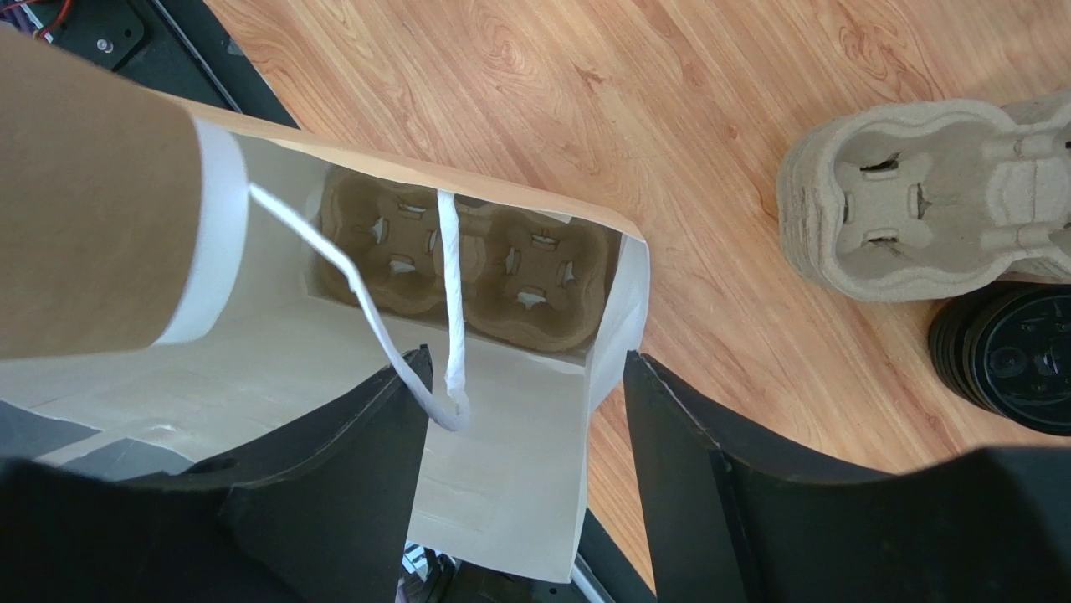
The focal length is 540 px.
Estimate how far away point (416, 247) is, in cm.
43.0
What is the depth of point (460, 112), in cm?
41.6
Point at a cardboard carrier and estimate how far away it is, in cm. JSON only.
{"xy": [924, 185], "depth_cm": 32.1}
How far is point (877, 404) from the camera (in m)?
0.406
